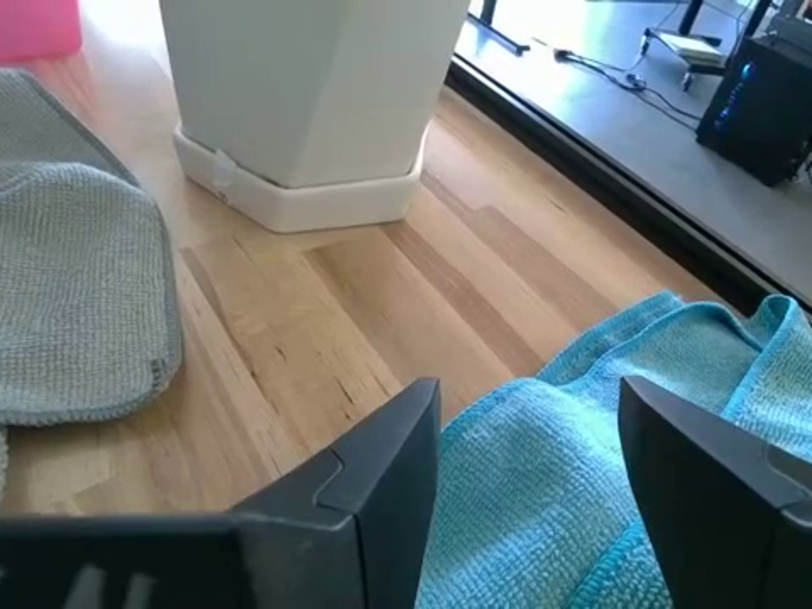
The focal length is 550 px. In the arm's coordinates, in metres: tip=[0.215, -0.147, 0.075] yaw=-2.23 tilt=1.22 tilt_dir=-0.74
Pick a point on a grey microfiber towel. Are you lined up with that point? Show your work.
Grey microfiber towel: at (54, 296)
Spot straight below the gripper: (462, 562)
Error right in the picture ≈ -0.151 m
Error up in the picture ≈ 0.078 m
Picture right, in the arm's axes = (cos(yaw), sin(yaw)) = (cos(-2.23), sin(-2.23)) = (-0.612, -0.790)
Picture up, in the arm's axes = (-sin(yaw), cos(yaw)) = (0.790, -0.612)
Move = error right × picture right + error up × picture up = -0.151 × (-0.612, -0.790) + 0.078 × (0.790, -0.612) = (0.154, 0.072) m
Goal = tip + move = (0.215, -0.147) + (0.154, 0.072) = (0.369, -0.075) m
Distance to move = √(0.154² + 0.072²) = 0.170 m
Lined up (within 0.02 m)? 0.170 ≥ 0.02, so no
